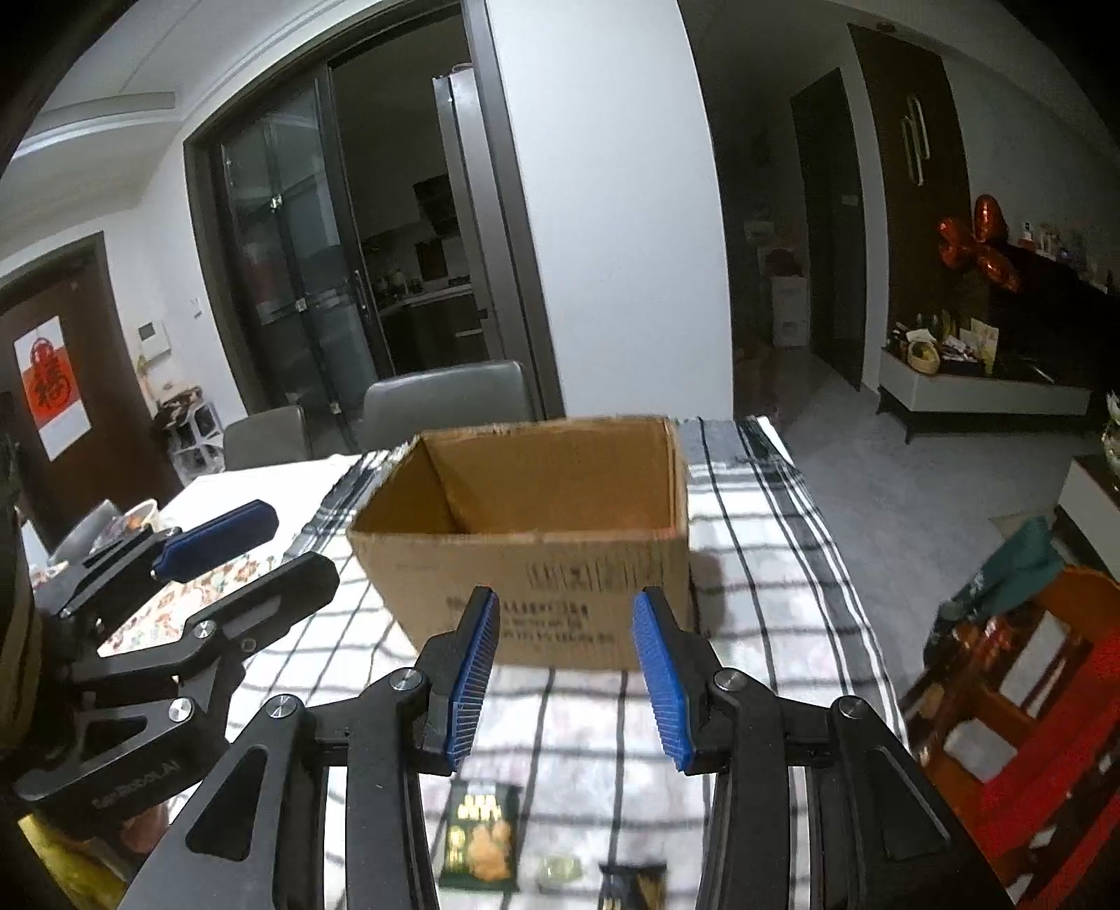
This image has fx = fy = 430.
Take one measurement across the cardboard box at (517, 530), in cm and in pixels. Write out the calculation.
Actual size ≈ 20.2 cm
Edge pixels: (512, 425), (524, 664)
Apparent size = √((524 − 512)² + (664 − 425)²) = 239 px
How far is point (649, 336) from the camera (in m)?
1.330
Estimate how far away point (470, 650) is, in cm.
9.1
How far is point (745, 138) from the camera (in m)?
2.414
